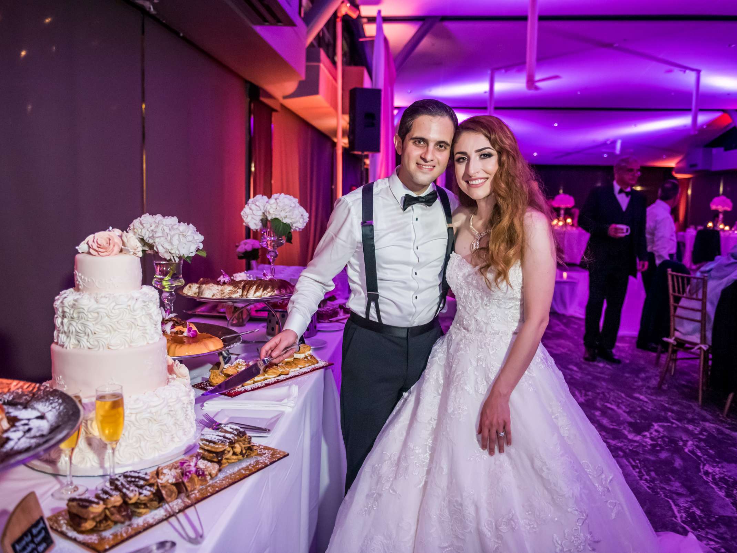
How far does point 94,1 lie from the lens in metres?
3.28

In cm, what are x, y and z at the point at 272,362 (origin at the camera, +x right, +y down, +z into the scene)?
(-34, 30, 186)

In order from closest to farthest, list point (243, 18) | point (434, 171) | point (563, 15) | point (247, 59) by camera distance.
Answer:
1. point (434, 171)
2. point (243, 18)
3. point (247, 59)
4. point (563, 15)

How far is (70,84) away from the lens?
314 centimetres

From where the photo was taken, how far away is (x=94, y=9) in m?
3.28

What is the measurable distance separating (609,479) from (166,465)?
4.51 feet

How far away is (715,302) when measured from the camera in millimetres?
4683

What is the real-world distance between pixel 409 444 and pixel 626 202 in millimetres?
4314

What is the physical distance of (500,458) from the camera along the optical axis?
166 centimetres

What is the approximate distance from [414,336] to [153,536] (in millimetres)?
1255

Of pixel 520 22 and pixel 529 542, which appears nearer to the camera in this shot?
pixel 529 542

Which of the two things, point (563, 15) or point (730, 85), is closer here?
point (563, 15)

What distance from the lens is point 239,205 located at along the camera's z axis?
5.87 meters

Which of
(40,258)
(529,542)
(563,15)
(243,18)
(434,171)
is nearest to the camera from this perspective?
(529,542)

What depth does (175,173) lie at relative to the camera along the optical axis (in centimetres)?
442

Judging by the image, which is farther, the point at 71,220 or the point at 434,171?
the point at 71,220

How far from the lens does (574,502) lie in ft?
5.23

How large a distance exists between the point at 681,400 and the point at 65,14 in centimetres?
514

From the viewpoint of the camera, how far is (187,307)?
14.9 ft

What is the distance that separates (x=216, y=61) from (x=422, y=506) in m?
4.63

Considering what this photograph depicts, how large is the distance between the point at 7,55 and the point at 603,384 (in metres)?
4.86

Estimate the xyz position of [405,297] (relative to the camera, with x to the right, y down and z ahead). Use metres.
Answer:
(0.14, 0.08, 2.01)

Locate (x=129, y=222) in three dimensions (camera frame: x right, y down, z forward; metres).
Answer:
(-1.73, -0.39, 3.81)
